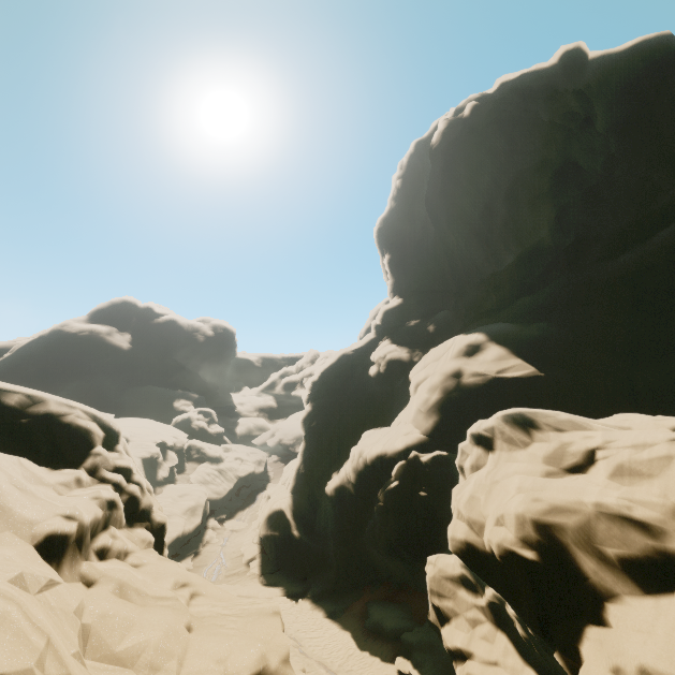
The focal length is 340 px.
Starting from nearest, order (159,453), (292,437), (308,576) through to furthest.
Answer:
(308,576)
(159,453)
(292,437)

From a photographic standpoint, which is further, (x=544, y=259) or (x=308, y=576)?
(x=544, y=259)

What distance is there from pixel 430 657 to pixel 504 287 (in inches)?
1070

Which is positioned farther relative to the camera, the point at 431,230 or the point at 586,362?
the point at 431,230

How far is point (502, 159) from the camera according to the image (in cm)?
3037

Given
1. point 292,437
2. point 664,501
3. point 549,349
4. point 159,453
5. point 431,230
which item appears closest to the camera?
point 664,501

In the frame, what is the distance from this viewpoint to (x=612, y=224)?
27.9 meters

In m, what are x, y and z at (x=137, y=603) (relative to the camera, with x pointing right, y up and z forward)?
(-3.64, -4.86, 6.30)

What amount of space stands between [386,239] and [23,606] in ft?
126

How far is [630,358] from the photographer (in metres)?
18.8

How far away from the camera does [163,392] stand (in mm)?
69197

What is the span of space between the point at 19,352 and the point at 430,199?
76.1m

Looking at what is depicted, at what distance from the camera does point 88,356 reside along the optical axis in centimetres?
6569

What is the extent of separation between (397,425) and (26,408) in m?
21.5

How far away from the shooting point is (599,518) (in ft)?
26.4

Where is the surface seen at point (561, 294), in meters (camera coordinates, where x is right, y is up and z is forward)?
(16.81, 3.21, 25.63)

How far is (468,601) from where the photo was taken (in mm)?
13582

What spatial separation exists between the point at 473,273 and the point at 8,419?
3535cm

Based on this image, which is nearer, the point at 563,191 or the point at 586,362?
the point at 586,362

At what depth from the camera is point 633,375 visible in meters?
17.7

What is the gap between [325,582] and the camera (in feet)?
85.5

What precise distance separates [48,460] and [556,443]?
14.0 metres

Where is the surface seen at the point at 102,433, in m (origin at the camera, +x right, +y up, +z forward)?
(-6.74, -2.74, 9.90)
